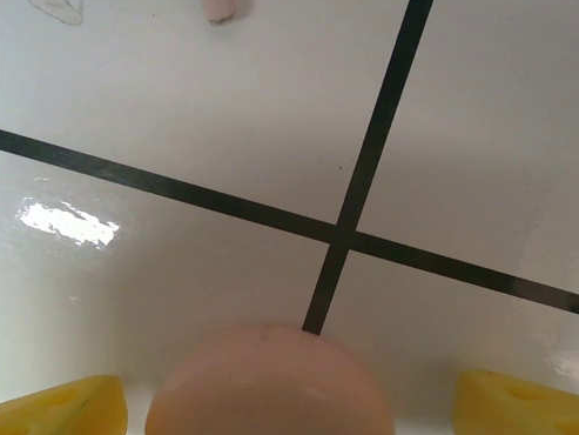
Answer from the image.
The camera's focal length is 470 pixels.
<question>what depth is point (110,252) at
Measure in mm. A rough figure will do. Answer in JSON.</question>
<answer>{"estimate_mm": 94}</answer>
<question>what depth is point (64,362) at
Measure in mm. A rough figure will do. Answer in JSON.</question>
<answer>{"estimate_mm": 101}</answer>
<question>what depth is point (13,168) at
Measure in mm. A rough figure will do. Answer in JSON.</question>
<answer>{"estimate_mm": 89}</answer>
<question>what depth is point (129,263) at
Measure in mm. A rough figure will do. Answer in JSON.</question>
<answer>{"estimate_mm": 94}</answer>
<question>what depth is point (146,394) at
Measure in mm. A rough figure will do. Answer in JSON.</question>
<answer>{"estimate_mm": 103}</answer>
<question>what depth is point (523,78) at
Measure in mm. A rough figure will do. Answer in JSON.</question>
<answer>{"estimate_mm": 83}</answer>
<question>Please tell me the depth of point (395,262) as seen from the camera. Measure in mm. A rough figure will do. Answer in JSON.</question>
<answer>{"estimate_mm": 93}</answer>
